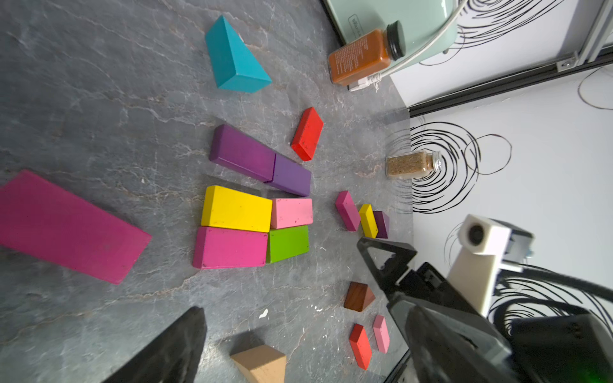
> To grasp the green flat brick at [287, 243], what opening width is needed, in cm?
Looks like 2.9 cm.
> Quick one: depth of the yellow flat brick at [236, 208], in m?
0.179 m, roughly.
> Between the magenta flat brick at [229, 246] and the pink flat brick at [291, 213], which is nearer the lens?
The magenta flat brick sits closer.
